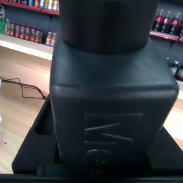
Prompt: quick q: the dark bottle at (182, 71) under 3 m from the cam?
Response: yes

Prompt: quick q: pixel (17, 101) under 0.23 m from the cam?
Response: no

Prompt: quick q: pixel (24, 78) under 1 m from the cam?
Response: yes

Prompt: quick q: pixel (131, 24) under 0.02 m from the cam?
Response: no

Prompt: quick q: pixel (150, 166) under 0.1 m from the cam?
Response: yes

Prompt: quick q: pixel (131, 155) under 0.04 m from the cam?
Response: no

